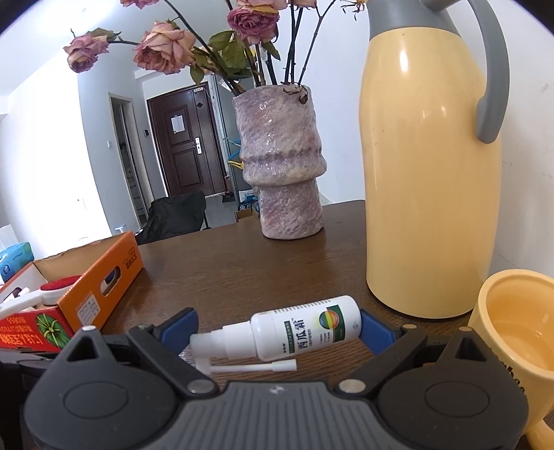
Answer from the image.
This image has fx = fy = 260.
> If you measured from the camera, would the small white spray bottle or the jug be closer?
the small white spray bottle
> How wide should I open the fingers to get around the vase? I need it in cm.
around 12.4 cm
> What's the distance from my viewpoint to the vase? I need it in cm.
around 34.8 cm
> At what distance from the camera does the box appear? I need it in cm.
around 28.3 cm
